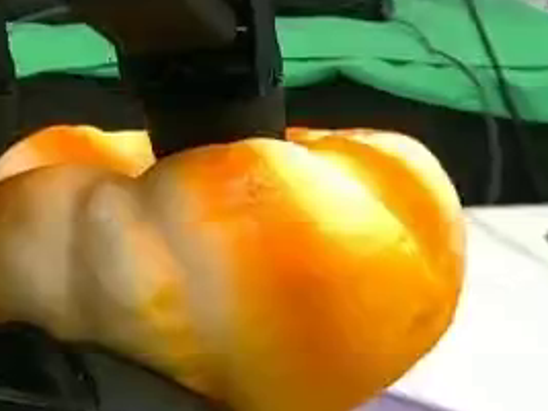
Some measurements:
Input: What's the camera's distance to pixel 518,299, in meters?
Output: 0.433 m
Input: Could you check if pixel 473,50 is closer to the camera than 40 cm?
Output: no
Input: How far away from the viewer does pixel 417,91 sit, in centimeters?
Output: 55.4 cm
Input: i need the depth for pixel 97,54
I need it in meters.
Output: 0.522 m
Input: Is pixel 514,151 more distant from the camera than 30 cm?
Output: yes
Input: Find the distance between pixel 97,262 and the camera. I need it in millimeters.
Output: 109 mm
